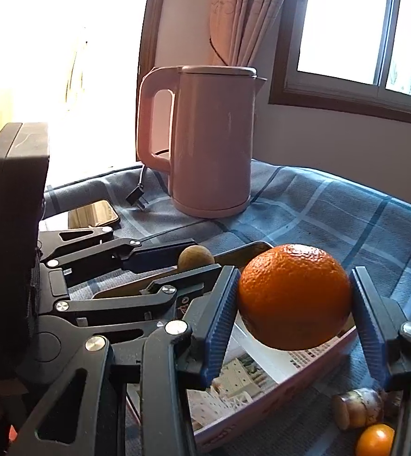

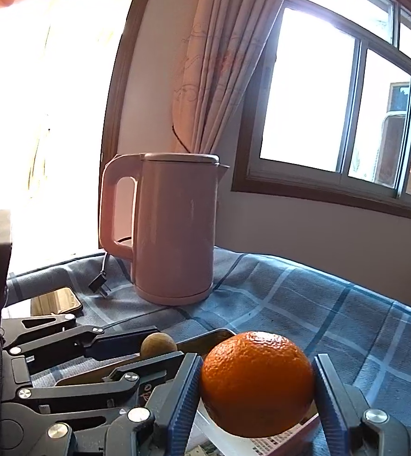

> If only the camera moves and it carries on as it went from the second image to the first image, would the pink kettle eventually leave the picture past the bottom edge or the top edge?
the top edge
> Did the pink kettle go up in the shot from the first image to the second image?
no
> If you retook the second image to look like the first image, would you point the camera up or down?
down
